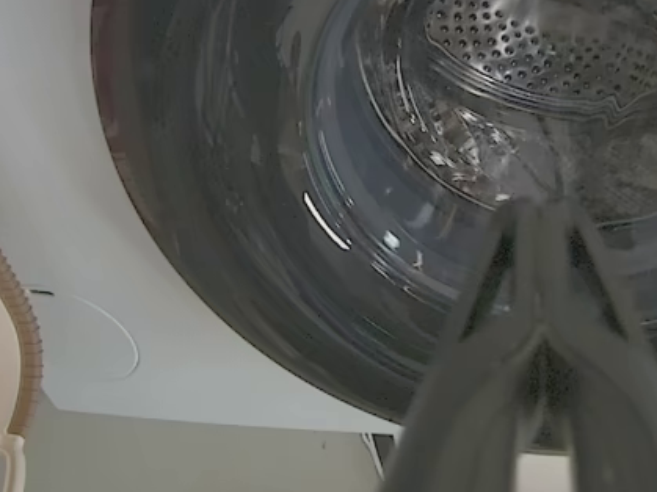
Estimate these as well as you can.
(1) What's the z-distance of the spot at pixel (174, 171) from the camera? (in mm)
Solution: Close to 480 mm.
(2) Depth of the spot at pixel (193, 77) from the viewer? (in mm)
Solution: Roughly 437 mm from the viewpoint.
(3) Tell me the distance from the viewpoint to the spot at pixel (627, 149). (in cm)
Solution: 44.8 cm or so.
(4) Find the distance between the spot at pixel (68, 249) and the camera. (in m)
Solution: Depth: 0.613 m.
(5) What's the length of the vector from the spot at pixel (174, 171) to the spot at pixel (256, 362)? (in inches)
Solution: About 8.4 in.
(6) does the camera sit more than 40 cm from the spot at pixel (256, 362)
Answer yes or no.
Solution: yes
